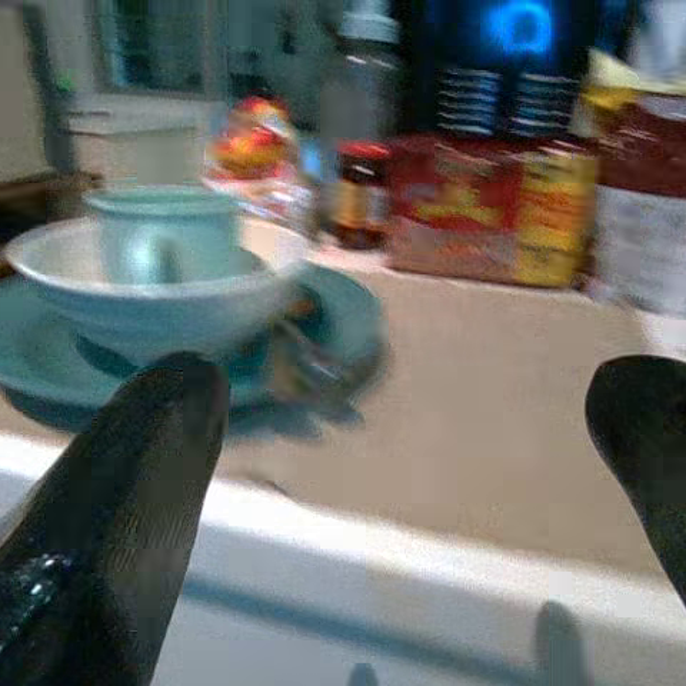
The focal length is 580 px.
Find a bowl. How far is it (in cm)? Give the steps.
Pixel: (142, 217)
Edges: (102, 238), (237, 227)
Size in pixels = √((237 − 102)² + (238 − 227)²) = 135 px
Actual size ≈ 7.1 cm
Distance = focal length × actual size ÷ size in pixels = 580 × 7.1 ÷ 135 = 30.5 cm
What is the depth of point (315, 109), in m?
0.65
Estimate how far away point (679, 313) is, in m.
0.48
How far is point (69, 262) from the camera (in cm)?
33.0
